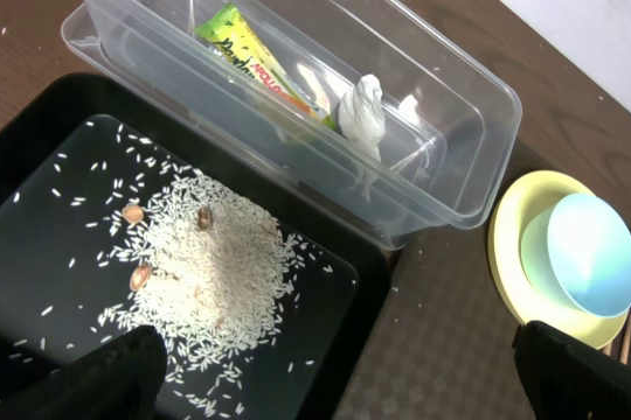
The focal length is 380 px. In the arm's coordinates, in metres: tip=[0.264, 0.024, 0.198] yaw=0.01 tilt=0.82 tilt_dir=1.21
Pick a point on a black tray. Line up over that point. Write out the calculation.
Black tray: at (15, 279)
Spot straight below the gripper: (234, 331)
Error right in the picture ≈ -0.141 m
Error up in the picture ≈ 0.030 m
Picture right, in the arm's axes = (cos(yaw), sin(yaw)) = (cos(0.01), sin(0.01)) = (1.000, 0.010)
Picture up, in the arm's axes = (-sin(yaw), cos(yaw)) = (-0.010, 1.000)
Move = error right × picture right + error up × picture up = -0.141 × (1.000, 0.010) + 0.030 × (-0.010, 1.000) = (-0.141, 0.029) m
Goal = tip + move = (0.264, 0.024) + (-0.141, 0.029) = (0.123, 0.053) m
Length of the move = √((-0.141)² + 0.029²) = 0.144 m
Lined up before the move (within 0.02 m)? 0.144 ≥ 0.02, so no
